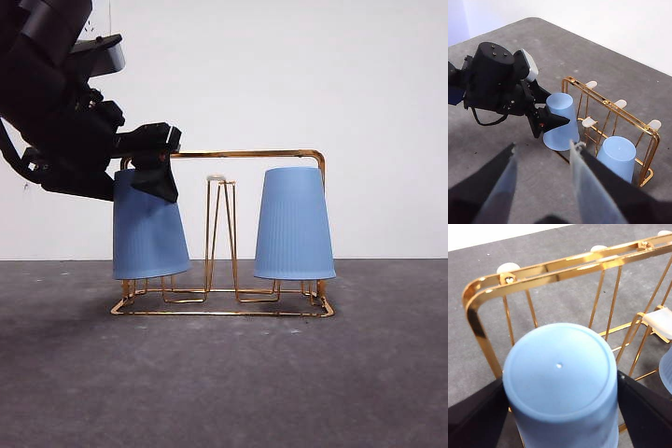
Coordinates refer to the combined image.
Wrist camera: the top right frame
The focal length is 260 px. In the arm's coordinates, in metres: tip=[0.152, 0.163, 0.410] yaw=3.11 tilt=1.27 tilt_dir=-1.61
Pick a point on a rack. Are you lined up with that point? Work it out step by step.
Rack: at (613, 111)
Spot straight below the gripper: (544, 219)
Offset right in the image: about 0.129 m
Offset up in the image: about 0.281 m
Image right, in the arm's axes = (cos(yaw), sin(yaw)) = (cos(3.11), sin(3.11)) = (-1.000, 0.032)
Image up, in the arm's axes = (-sin(yaw), cos(yaw)) = (-0.032, -1.000)
Move = offset right * image right + offset up * image up = 0.129 * (-1.000, 0.032) + 0.281 * (-0.032, -1.000) = (-0.138, -0.277) m
Target = tip + move = (0.152, 0.163) + (-0.138, -0.277) = (0.014, -0.114) m
Distance to move = sqrt((-0.138)^2 + (-0.277)^2) = 0.309 m
Lined up (within 0.02 m)? 0.309 >= 0.02, so no
